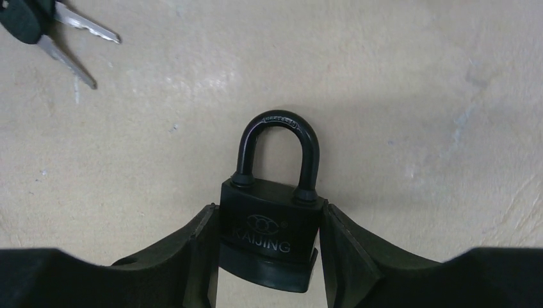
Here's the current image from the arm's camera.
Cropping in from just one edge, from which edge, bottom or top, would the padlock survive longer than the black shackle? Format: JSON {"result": "top"}
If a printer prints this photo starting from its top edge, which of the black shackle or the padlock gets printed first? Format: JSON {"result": "the black shackle"}
